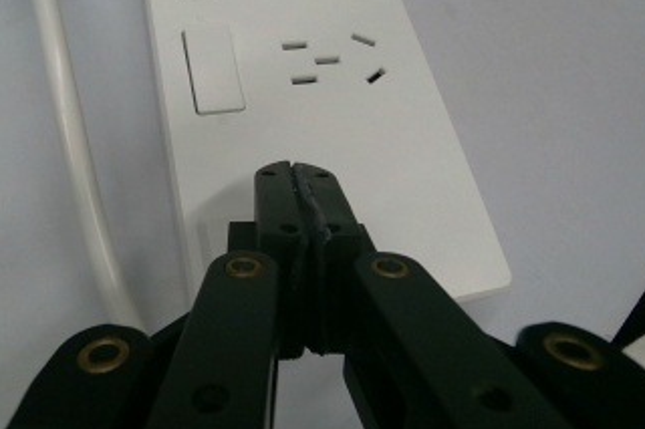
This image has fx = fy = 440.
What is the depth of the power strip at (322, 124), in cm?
12.7
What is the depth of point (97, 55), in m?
0.151
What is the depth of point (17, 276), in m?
0.121
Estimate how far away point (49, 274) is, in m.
0.122
